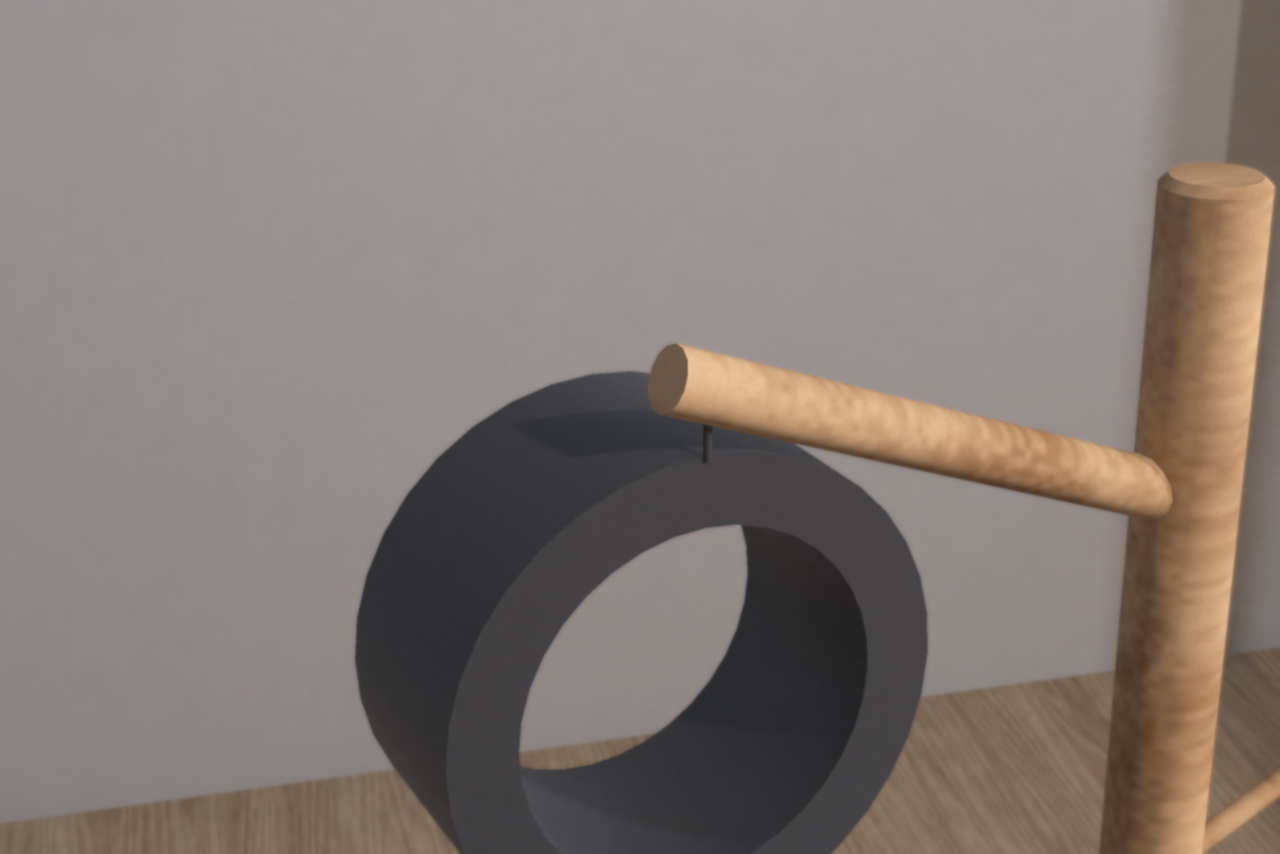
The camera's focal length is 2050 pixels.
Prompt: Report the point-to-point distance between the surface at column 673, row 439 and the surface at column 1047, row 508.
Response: Approximately 2.60 meters.

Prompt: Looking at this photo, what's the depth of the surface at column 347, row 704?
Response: Approximately 2.76 meters.

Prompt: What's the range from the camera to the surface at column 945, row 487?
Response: Approximately 2.86 meters.

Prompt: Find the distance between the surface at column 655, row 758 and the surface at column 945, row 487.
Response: Approximately 2.45 meters.

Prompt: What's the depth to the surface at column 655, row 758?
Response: Approximately 0.45 meters.

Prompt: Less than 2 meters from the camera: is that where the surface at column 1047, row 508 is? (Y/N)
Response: N.

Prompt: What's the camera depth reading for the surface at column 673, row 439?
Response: Approximately 0.38 meters.

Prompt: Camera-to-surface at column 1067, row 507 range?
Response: Approximately 2.92 meters.

